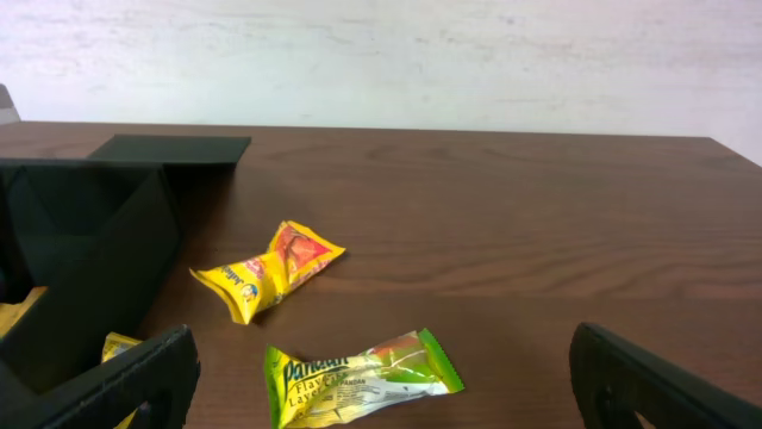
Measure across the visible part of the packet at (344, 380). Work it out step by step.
Real size ≈ 11.6 cm
Edges: (267, 389), (453, 369)
Apparent size = √((453 - 267)² + (389 - 369)²) = 187 px
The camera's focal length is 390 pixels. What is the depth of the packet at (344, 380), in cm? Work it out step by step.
Depth = focal length × real size / apparent size = 390 × 11.6 / 187 = 24.2 cm
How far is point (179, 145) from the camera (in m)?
0.534
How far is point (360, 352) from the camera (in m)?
0.280
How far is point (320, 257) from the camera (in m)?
0.340
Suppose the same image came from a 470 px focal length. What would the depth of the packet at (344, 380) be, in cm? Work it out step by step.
Depth = focal length × real size / apparent size = 470 × 11.6 / 187 = 29.2 cm
